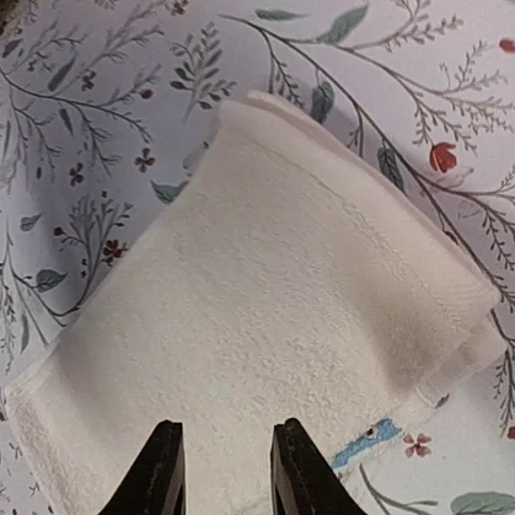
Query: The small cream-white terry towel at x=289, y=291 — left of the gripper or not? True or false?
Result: false
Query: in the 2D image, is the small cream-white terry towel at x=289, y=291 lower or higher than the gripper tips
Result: The small cream-white terry towel at x=289, y=291 is higher in the 2D image.
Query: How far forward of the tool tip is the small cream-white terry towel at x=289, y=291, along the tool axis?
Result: The small cream-white terry towel at x=289, y=291: 2.6in.
